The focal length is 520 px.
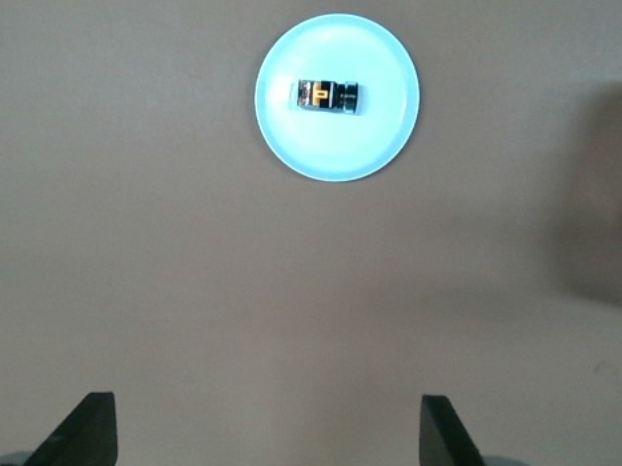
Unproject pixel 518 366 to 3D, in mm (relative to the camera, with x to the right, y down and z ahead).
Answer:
(259, 167, 647)

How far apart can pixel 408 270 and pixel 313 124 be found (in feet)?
0.688

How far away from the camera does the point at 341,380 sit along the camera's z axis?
2.169 feet

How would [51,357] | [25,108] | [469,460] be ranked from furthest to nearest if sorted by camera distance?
[51,357]
[25,108]
[469,460]

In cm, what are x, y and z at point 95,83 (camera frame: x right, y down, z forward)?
(-25.8, -17.9, 60.7)

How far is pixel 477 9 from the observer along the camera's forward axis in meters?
0.575

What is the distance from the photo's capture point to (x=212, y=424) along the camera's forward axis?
681mm

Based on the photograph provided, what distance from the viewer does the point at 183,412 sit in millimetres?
680

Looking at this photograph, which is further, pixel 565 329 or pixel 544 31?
pixel 565 329

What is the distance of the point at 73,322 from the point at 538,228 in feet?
1.947

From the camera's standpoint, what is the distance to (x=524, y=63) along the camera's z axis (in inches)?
22.94

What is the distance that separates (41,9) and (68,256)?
29.7 centimetres

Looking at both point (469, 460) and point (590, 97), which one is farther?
point (590, 97)

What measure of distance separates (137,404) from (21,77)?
437 millimetres

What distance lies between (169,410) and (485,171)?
1.652 ft

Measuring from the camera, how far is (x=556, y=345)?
25.21 inches

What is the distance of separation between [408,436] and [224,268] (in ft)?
1.054

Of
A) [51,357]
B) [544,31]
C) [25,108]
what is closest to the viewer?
[544,31]

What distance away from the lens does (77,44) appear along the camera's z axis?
1.968 feet

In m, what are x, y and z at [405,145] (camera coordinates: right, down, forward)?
(0.110, -0.102, 0.606)

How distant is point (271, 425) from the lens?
2.222 feet

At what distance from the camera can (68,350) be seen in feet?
2.203

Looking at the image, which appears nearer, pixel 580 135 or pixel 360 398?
pixel 580 135
